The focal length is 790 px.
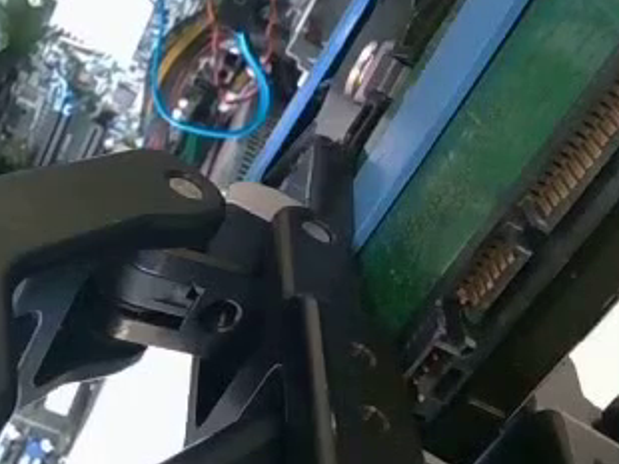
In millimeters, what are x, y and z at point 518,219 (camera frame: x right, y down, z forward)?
(28, -2, 105)

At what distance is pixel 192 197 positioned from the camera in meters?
0.109

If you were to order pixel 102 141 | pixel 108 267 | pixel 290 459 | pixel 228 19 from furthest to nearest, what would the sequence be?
pixel 102 141, pixel 228 19, pixel 108 267, pixel 290 459

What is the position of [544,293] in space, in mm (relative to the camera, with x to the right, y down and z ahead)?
(31, 8, 104)

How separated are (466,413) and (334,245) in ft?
0.100

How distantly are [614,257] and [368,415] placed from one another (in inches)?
1.60

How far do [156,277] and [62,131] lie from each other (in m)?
0.383

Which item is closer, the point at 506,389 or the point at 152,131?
the point at 506,389

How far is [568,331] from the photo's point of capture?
0.106 m

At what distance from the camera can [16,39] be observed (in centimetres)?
44.1

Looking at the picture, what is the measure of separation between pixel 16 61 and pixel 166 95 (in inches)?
4.45

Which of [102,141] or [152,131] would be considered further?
[102,141]

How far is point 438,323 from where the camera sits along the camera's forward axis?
109mm

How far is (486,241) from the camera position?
0.107m

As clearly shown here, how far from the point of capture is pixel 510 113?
111mm

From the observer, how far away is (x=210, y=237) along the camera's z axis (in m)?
0.111

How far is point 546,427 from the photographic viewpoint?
10.3 centimetres

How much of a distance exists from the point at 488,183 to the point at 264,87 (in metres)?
0.242

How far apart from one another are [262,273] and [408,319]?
22 millimetres

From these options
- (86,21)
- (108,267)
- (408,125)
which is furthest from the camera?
(86,21)

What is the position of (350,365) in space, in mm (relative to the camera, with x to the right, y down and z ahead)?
(5, 15, 88)

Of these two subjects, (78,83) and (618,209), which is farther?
(78,83)

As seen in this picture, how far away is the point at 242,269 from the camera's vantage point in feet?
0.364
